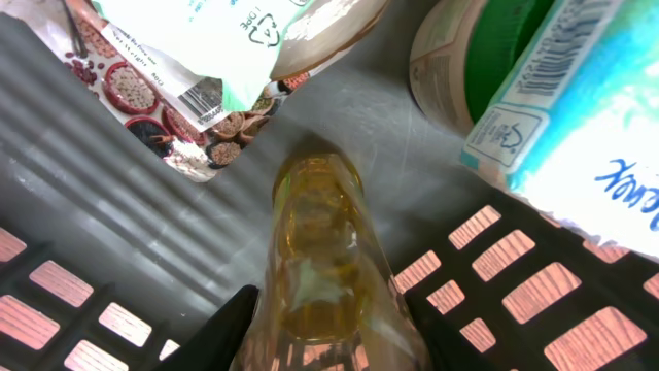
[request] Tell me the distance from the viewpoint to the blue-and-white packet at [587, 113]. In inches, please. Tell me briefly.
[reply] Roughly 2.3 in from the viewpoint.
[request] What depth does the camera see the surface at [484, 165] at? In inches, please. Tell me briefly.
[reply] It's roughly 2.8 in from the lens.
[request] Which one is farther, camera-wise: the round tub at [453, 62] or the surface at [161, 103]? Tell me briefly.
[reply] The surface at [161, 103] is more distant.
